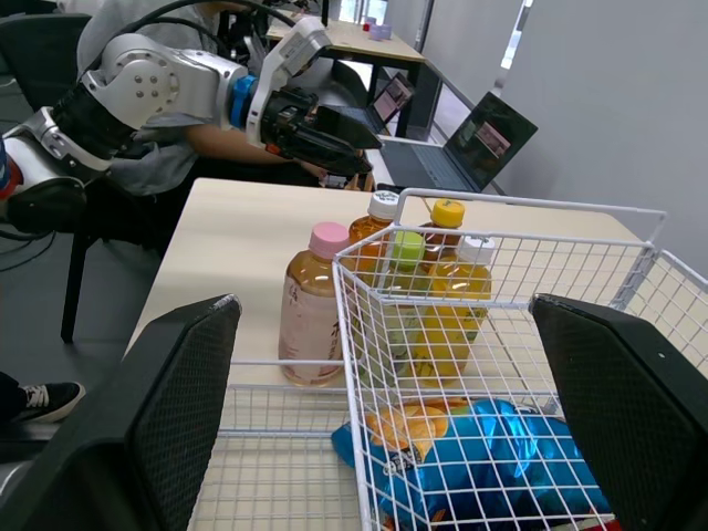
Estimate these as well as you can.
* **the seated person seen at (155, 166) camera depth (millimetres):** 966
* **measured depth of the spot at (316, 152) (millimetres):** 368
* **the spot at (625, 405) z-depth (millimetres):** 69
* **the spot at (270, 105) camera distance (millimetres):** 376
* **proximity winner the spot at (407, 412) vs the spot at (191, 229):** spot at (407, 412)
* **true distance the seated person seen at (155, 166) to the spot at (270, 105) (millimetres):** 707
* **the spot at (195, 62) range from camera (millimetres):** 363
